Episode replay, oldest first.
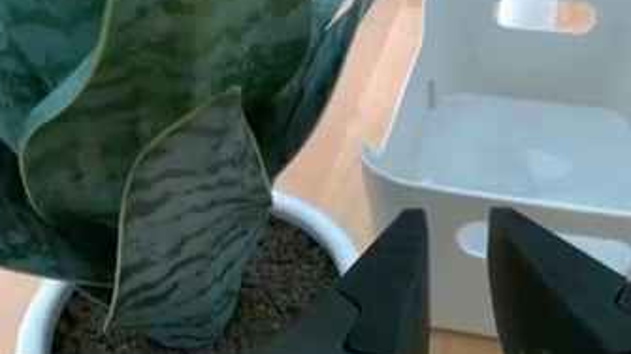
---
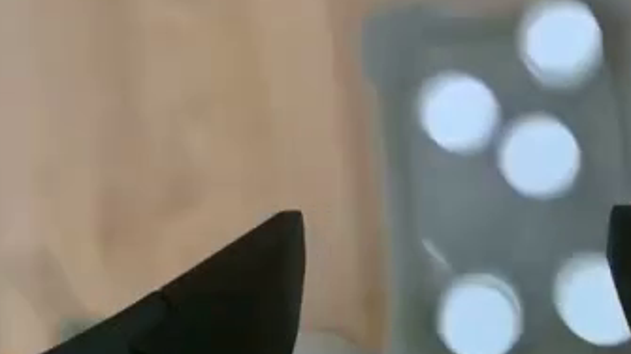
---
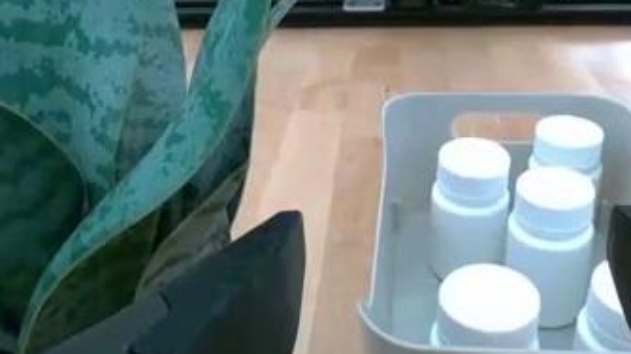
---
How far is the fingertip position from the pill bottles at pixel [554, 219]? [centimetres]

17.1 centimeters.

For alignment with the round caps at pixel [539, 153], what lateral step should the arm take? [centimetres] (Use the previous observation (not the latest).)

5.6 centimeters to the right.

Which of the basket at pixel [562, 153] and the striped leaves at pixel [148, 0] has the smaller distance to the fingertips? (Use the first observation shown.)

The striped leaves.

